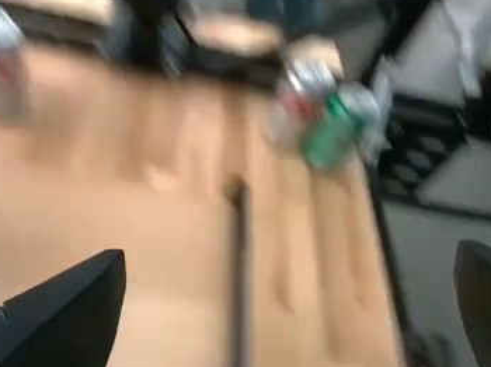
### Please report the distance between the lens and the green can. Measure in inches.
Approx. 24 inches

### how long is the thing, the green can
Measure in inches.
Approx. 5 inches

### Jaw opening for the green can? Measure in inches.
Approx. 2 inches

